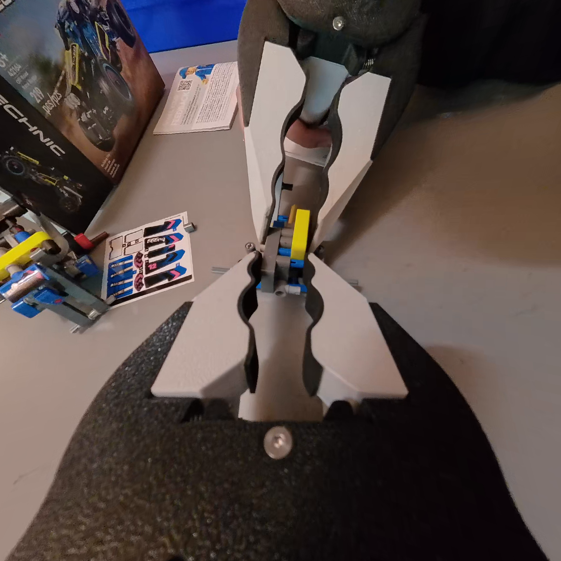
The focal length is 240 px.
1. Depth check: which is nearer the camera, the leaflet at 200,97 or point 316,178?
The closer one is point 316,178.
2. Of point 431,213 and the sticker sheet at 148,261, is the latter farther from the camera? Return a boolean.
true
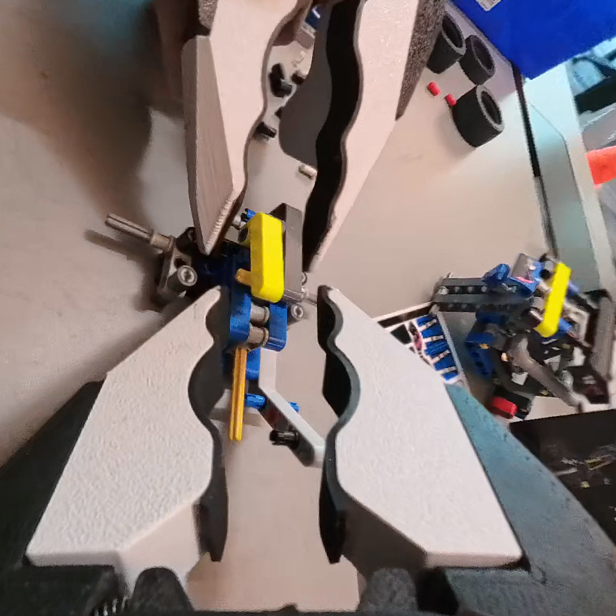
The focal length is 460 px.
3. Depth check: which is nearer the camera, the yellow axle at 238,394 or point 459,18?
The closer one is the yellow axle at 238,394.
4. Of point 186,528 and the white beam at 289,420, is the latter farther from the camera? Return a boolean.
true
